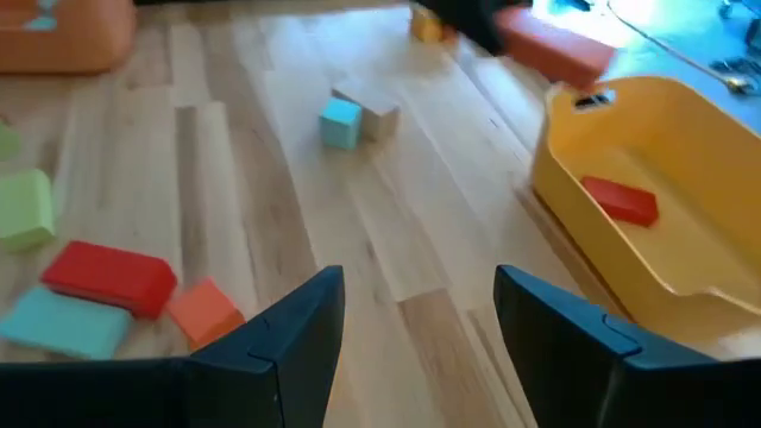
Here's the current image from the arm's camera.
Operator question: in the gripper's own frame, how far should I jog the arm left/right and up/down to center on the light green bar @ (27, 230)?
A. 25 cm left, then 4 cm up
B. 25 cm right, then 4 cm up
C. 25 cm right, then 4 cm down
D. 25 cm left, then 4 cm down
D
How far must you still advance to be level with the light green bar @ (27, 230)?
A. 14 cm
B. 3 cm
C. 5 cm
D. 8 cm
A
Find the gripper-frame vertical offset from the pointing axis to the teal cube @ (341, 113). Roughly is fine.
2 cm up
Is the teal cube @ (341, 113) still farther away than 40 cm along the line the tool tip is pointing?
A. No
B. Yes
A
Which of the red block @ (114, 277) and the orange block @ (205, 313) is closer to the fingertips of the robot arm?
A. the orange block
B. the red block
A
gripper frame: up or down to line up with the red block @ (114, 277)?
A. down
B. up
A
